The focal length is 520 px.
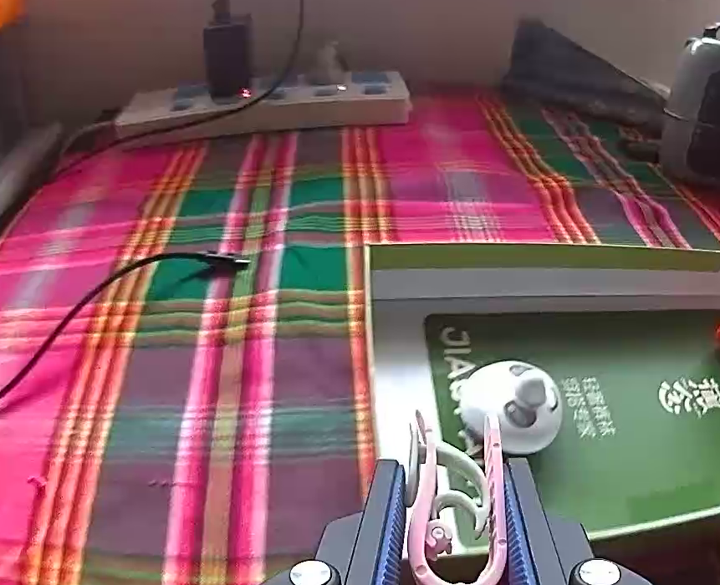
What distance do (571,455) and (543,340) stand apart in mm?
64

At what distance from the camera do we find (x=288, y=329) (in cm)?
24.4

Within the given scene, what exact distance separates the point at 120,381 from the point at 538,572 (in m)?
0.211

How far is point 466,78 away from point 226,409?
43.9 centimetres

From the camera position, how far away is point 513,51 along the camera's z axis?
0.485 m

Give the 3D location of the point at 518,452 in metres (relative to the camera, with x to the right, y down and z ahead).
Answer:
(0.058, 0.059, 0.177)

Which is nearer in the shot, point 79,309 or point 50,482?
point 50,482

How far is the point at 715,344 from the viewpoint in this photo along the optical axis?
23.1 centimetres

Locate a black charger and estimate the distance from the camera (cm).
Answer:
(227,55), 39.6 cm

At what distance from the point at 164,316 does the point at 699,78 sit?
1.347 ft

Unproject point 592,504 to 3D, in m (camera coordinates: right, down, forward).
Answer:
(0.088, 0.081, 0.172)

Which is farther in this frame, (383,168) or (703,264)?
(383,168)

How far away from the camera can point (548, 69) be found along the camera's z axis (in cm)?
47.8

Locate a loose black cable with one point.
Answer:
(65, 322)

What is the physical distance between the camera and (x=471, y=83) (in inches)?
20.16

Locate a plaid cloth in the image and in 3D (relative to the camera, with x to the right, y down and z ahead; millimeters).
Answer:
(248, 360), at (-51, 30, 232)

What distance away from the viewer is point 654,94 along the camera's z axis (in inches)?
17.34

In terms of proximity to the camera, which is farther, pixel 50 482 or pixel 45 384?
pixel 45 384

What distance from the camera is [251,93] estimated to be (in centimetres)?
42.2

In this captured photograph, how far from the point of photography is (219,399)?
21.7 cm

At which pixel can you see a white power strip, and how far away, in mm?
[273,105], 408 mm
